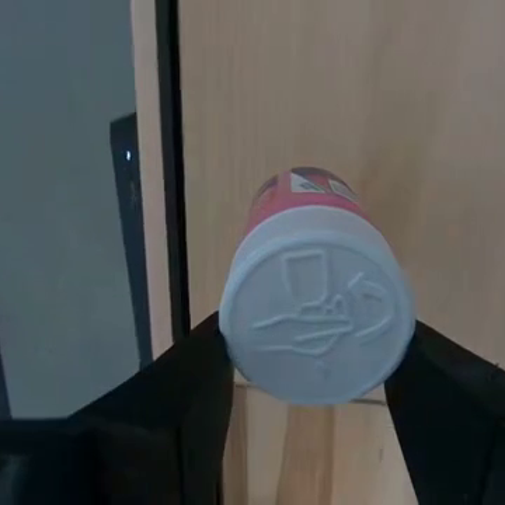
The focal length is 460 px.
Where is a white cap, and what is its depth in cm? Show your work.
Position in the image: (317, 313)
Opposite edges: (269, 220), (357, 395)
Size in the image = sqrt((357 - 269)^2 + (395 - 220)^2) = 196 px
Real size ≈ 3.8 cm
Distance from the camera = focal length * real size / size in the image = 460 * 3.8 / 196 = 8.9 cm
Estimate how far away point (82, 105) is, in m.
1.13
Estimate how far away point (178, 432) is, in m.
0.06
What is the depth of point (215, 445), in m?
0.08
